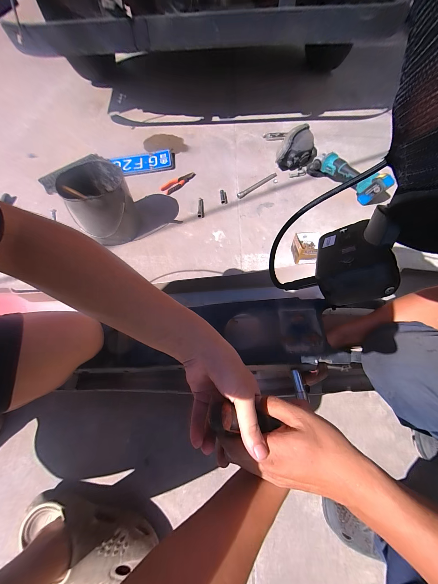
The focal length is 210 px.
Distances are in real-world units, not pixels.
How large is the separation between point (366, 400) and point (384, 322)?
28.1 cm

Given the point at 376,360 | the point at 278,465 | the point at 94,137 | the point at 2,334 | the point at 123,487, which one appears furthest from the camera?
the point at 94,137

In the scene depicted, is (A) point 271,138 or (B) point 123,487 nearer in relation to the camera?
(B) point 123,487

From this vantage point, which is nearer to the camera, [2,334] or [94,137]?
[2,334]

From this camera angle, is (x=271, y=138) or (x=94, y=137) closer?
(x=271, y=138)

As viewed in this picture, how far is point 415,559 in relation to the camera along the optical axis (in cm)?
17.5

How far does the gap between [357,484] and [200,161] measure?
134.4 cm

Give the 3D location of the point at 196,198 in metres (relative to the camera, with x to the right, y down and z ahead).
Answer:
(-0.108, -0.444, 1.019)

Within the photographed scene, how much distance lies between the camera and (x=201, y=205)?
962 mm

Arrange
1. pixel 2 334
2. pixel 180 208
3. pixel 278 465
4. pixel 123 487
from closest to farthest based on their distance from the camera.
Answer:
pixel 278 465
pixel 2 334
pixel 123 487
pixel 180 208

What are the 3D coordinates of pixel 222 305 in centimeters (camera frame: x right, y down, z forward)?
(0.8, 3.1, 50.8)

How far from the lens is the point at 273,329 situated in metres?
0.45

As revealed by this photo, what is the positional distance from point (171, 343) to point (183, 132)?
4.902 ft

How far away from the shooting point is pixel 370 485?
0.19m

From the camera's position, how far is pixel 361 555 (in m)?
0.43

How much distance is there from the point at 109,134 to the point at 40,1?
2.406 ft

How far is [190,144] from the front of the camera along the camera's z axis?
1239 mm

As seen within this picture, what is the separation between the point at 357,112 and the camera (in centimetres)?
128.4

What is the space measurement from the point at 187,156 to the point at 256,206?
565mm

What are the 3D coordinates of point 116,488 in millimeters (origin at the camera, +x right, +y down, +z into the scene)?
(-236, 454, 496)

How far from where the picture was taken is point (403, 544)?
0.588 ft

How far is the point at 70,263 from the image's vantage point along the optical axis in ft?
0.71

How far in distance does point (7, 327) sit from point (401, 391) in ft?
2.23
